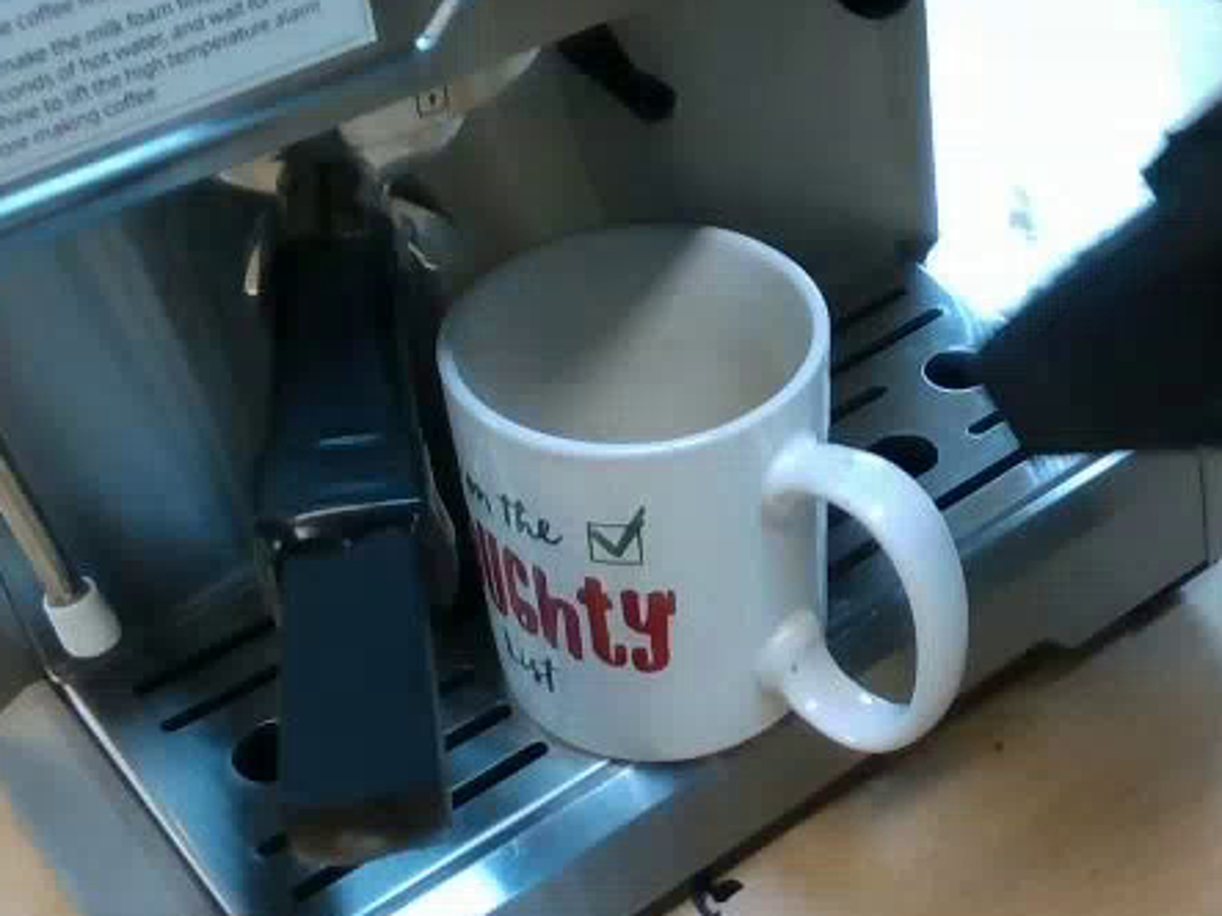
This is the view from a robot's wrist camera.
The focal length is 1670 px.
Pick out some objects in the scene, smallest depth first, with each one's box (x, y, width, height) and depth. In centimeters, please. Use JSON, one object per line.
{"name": "black portafilter", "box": [254, 141, 204, 725], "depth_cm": 23.3}
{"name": "white mug", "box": [439, 226, 529, 535], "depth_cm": 39.3}

